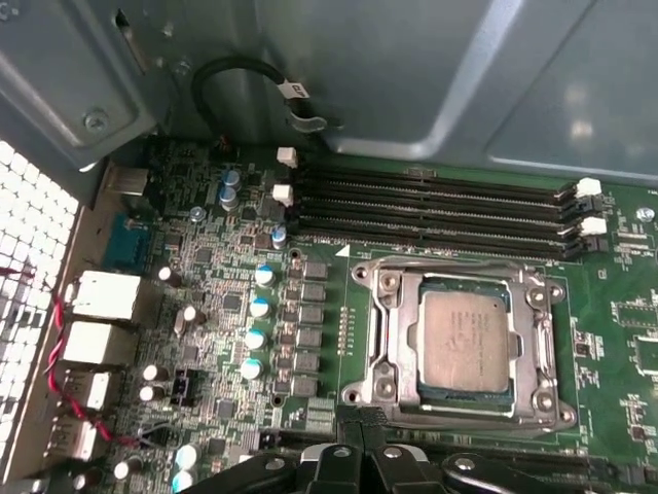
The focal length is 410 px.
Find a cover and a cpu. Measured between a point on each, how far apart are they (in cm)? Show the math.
Cover: pixel (544, 355), depth ≈ 17.9 cm
Cpu: pixel (466, 339), depth ≈ 17.9 cm
Offset across the image ≈ 3.6 cm
Depth offset = 17.9 - 17.9 = 0.0 cm
Total distance = sqrt(offset across the image^2 + depth offset^2) = sqrt(3.6^2 + 0.0^2) = 3.6 cm
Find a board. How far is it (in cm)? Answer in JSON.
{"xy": [627, 308], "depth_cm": 19.5}
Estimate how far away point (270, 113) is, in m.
0.19
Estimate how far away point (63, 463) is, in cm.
15.6
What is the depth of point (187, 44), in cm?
15.3
